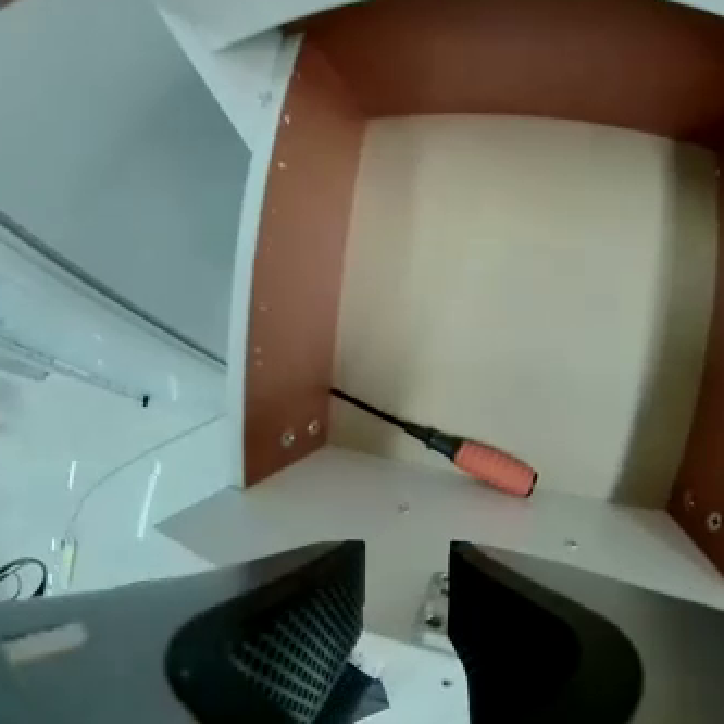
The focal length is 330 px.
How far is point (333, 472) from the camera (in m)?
0.209
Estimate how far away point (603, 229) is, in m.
0.180
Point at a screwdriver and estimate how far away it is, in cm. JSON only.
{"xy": [444, 444], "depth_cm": 22.1}
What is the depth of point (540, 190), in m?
0.188
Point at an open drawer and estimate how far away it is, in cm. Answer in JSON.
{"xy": [292, 235], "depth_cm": 18.0}
